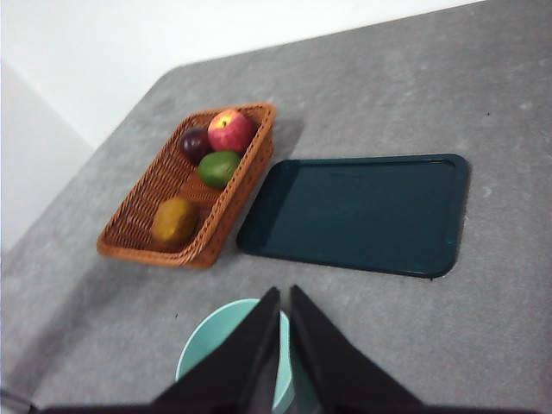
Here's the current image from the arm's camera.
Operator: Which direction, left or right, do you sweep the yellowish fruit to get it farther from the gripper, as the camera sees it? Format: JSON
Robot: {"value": "left"}
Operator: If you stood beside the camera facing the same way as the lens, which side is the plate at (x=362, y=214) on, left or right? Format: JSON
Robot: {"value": "right"}
